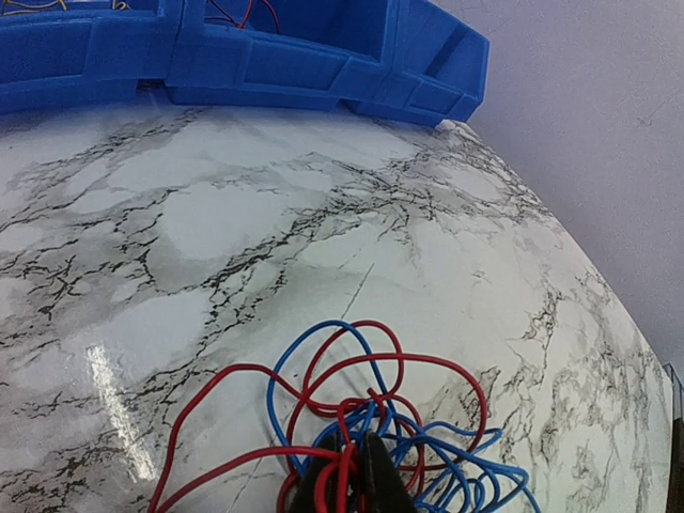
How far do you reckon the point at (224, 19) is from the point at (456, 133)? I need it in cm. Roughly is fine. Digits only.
29

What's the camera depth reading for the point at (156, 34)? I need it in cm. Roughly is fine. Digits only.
13

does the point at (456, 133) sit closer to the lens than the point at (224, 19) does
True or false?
false

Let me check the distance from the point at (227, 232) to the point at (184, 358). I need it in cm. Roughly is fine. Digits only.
6

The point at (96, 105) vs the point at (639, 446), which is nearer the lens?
point at (96, 105)

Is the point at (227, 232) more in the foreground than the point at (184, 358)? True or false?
false

